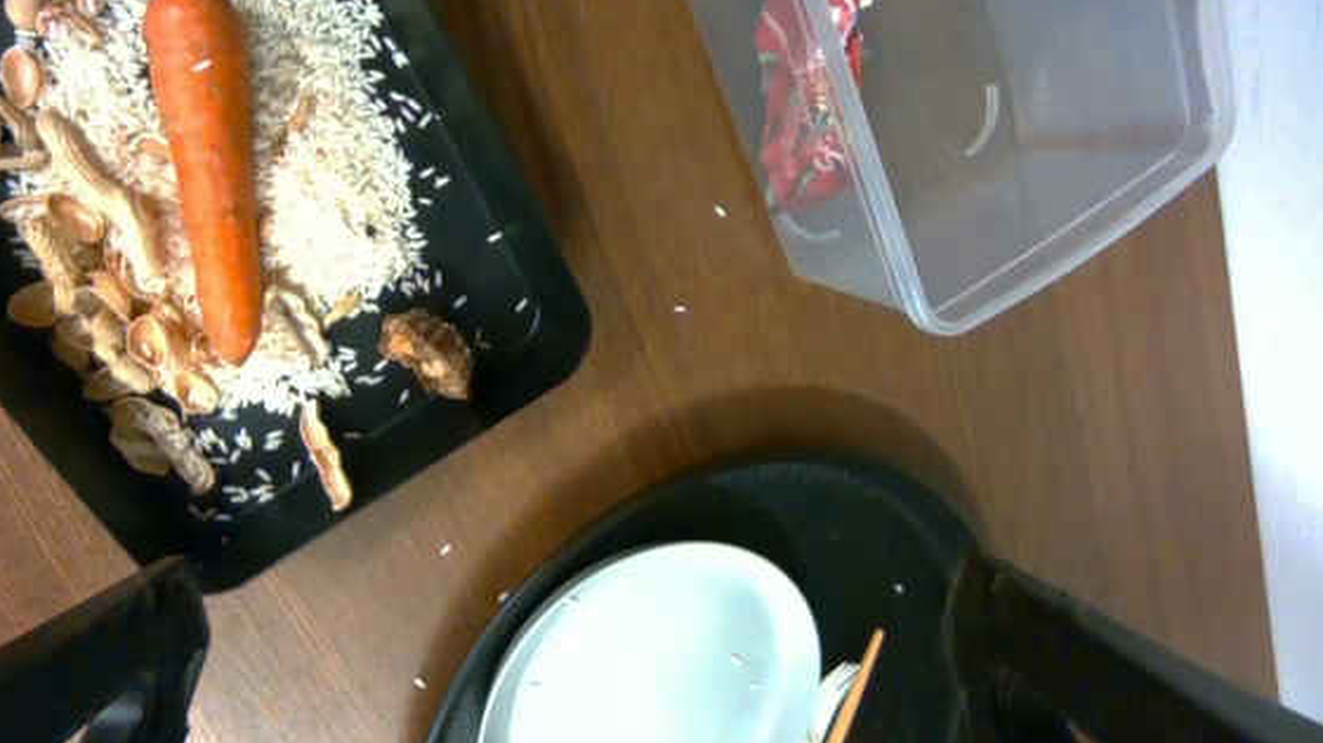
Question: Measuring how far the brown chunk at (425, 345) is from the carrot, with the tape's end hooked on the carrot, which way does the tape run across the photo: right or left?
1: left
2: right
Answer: 2

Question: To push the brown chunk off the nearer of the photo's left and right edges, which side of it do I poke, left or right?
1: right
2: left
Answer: 1

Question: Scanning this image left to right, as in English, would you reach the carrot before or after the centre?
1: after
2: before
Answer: 2

